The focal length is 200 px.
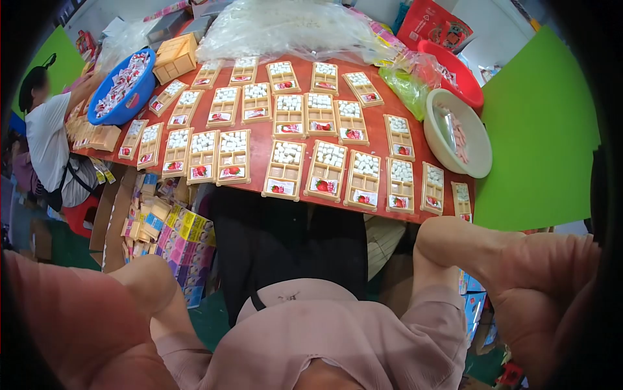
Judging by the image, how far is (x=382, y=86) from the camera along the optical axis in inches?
20.91

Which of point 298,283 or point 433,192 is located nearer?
point 298,283

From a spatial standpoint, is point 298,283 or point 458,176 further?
point 458,176

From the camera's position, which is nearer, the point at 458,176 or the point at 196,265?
the point at 458,176

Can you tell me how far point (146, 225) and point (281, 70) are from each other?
2.314ft

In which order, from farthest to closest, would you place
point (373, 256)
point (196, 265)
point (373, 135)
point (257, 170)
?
point (373, 256)
point (196, 265)
point (373, 135)
point (257, 170)

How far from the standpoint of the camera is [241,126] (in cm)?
46.1

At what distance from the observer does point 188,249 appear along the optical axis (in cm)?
51.8

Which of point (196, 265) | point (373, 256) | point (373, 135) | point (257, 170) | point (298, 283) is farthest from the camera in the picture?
point (373, 256)

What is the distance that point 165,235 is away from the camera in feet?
1.84

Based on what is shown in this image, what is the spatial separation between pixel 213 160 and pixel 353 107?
38.2 centimetres

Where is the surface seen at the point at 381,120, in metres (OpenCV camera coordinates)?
(0.219, -0.215, 0.502)

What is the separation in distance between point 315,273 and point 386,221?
28.51 inches

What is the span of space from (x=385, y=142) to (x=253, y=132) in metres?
0.34

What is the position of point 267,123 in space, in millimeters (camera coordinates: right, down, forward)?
(-89, -179, 463)

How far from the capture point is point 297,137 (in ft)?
1.51

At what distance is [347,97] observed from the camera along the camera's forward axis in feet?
1.67

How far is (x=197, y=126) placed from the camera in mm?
458

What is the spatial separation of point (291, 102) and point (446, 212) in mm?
518

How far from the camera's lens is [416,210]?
45.2cm

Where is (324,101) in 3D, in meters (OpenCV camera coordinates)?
(0.056, -0.253, 0.484)

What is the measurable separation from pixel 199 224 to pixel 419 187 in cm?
64.2

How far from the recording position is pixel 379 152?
47.5 centimetres
